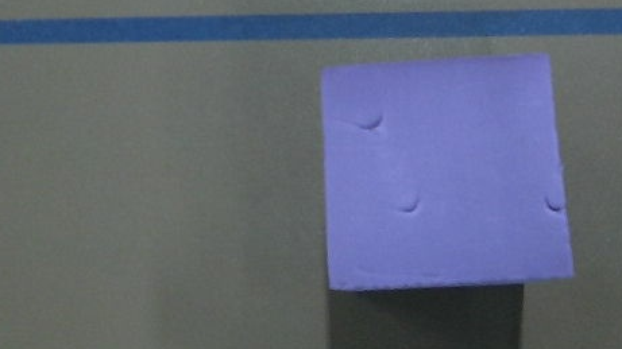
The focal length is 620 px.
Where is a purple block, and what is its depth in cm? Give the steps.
Location: (444, 169)
Edge pixels: (326, 180), (561, 166)
Apparent size = √((561 − 326)² + (180 − 166)²) = 235 px
Physical size ≈ 6.0 cm
Depth = focal length × physical size ÷ apparent size = 620 × 6.0 ÷ 235 = 15.8 cm
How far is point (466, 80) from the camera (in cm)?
16.4
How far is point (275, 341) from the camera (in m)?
0.215
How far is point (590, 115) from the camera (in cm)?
22.1
